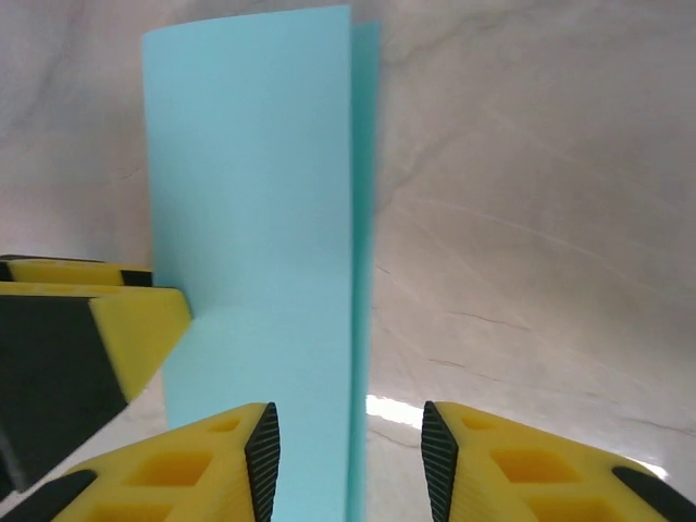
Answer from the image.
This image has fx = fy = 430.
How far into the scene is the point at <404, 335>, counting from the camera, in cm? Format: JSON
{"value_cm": 14.0}

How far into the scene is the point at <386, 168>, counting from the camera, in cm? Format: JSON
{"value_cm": 13.4}

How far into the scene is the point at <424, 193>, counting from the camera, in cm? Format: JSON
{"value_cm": 12.9}

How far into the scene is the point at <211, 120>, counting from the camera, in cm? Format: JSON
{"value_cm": 16.7}

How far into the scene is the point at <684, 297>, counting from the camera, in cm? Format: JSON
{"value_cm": 10.1}

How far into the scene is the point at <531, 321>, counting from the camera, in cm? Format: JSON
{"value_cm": 12.0}

